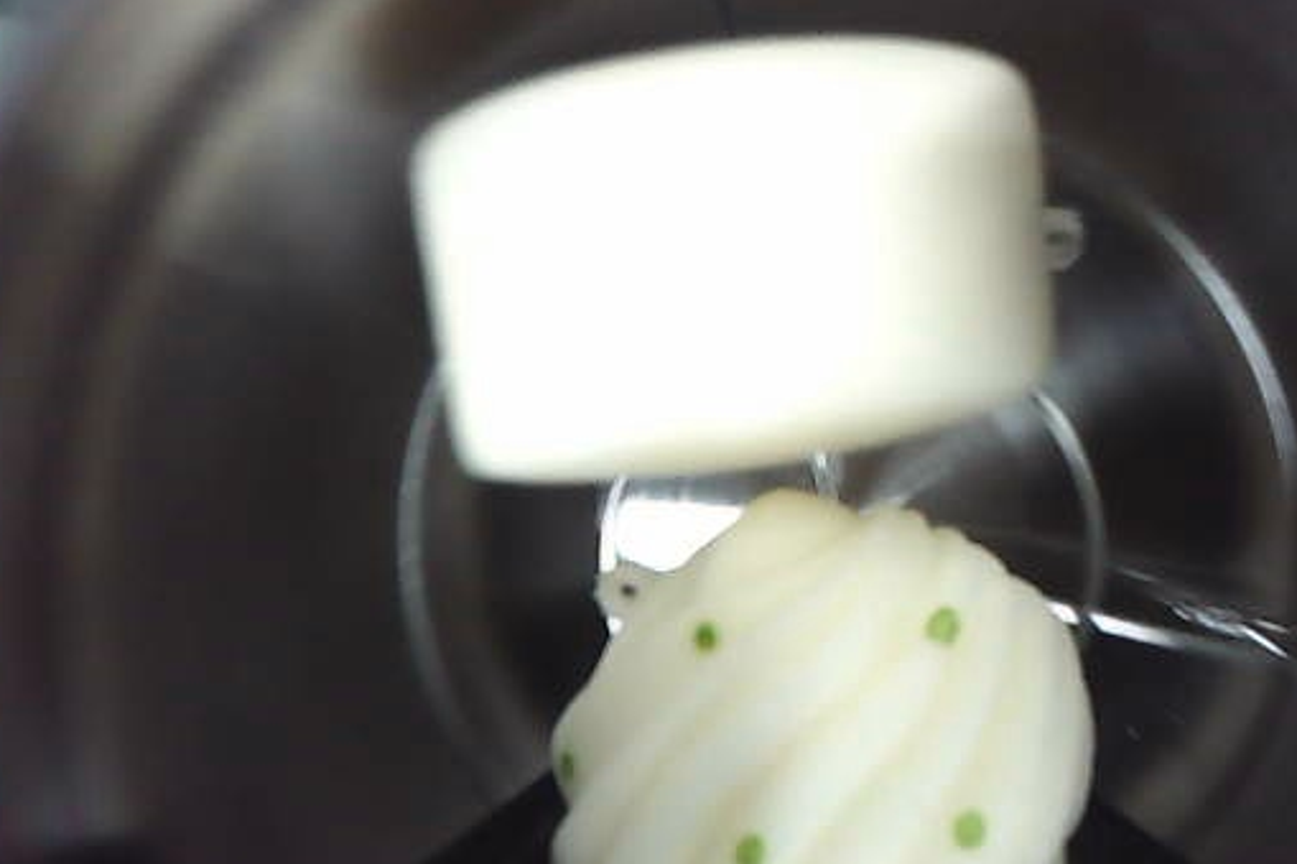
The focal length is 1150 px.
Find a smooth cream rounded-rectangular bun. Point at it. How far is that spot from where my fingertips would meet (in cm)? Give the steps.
Where the fingertips would meet: at (807, 791), depth ≈ 12.3 cm
Smooth cream rounded-rectangular bun: at (763, 251), depth ≈ 9.5 cm
Forward = object depth - fingertip depth = 9.5 - 12.3 = -2.8 cm
Right of the fingertips ≈ -0.4 cm
Down from the fingertips ≈ -5.2 cm
Straight-line distance = √(forward² + right² + down²) = √((-2.8)² + (-0.4)² + (-5.2)²) = 5.9 cm
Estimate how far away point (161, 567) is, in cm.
11.3
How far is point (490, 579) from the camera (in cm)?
14.9
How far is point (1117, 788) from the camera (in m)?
0.15
